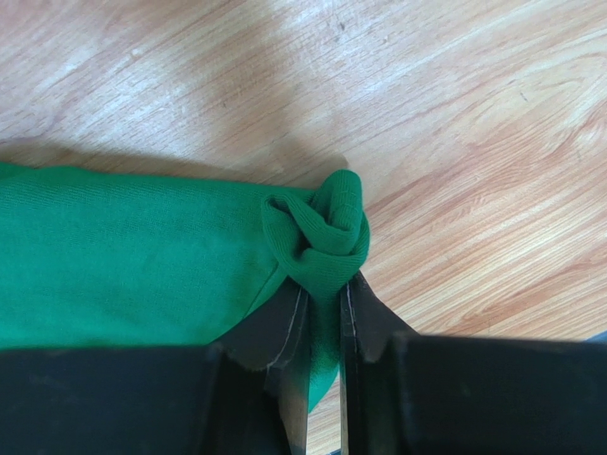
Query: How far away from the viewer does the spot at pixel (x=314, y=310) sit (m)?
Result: Approx. 0.122 m
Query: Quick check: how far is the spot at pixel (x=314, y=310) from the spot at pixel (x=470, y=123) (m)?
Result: Approx. 0.084 m
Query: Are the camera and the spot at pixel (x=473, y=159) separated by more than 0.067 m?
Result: Yep
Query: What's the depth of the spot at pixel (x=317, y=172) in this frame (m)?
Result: Approx. 0.142 m
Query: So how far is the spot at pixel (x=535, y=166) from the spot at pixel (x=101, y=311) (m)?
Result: Approx. 0.178 m
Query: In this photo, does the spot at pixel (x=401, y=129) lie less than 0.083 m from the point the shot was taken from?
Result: Nope
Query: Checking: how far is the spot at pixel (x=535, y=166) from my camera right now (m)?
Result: Approx. 0.154 m
